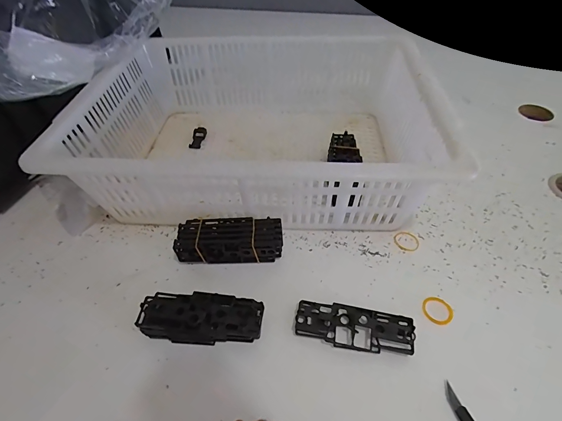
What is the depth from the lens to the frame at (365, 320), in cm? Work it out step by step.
Edges: (295, 316), (415, 339)
Real span parallel to the image plane ≈ 13.2 cm
Span in the image = √((415 − 295)² + (339 − 316)²) = 122 px
Focal length ≈ 320 px
Depth = focal length × real span ÷ span in the image = 320 × 13.2 ÷ 122 = 34.6 cm
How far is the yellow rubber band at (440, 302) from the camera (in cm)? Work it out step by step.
Edges: (422, 310), (453, 310)
Real span parallel to the image plane ≈ 3.5 cm
Span in the image = 453 − 422 = 31 px
Depth = focal length × real span ÷ span in the image = 320 × 3.5 ÷ 31 = 36.1 cm
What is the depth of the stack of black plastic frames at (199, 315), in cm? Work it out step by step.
Edges: (138, 314), (262, 322)
Real span parallel to the image plane ≈ 13.3 cm
Span in the image = √((262 − 138)² + (322 − 314)²) = 124 px
Depth = focal length × real span ÷ span in the image = 320 × 13.3 ÷ 124 = 34.3 cm
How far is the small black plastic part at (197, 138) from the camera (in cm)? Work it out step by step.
Edges: (202, 127), (195, 149)
Real span parallel to the image plane ≈ 4.1 cm
Span in the image = √((202 − 195)² + (149 − 127)²) = 23 px
Depth = focal length × real span ÷ span in the image = 320 × 4.1 ÷ 23 = 57.0 cm
